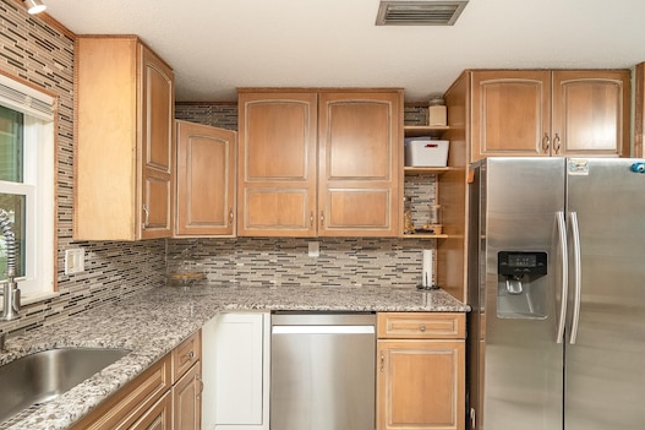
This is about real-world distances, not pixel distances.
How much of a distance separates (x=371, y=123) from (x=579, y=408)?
203 centimetres

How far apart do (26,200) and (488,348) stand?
93.7 inches

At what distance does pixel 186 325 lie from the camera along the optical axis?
6.23 ft

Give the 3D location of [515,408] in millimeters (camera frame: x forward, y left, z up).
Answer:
(2206, -1031, -1033)

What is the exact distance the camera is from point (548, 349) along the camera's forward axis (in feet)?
7.17

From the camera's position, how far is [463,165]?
2.60 meters

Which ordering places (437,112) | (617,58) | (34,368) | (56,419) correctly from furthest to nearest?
(437,112) > (617,58) > (34,368) > (56,419)

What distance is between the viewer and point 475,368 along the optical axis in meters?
2.35

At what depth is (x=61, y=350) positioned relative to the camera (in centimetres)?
157

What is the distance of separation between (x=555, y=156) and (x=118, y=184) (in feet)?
7.98

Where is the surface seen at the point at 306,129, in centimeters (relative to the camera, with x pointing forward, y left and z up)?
(284, 11, 57)

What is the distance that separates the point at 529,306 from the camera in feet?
7.47

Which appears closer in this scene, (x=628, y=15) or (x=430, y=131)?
(x=628, y=15)

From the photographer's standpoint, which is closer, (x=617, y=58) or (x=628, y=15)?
(x=628, y=15)

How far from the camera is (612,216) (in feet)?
7.20

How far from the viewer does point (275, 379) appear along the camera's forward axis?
2.44m

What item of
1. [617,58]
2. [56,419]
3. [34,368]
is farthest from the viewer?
[617,58]

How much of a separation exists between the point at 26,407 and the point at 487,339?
2079 millimetres

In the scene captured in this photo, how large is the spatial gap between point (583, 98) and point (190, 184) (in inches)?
95.7

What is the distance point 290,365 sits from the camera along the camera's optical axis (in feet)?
8.03

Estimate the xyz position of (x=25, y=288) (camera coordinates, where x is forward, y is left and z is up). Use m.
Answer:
(1.81, 1.30, -0.32)

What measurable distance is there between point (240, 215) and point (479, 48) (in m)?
1.75
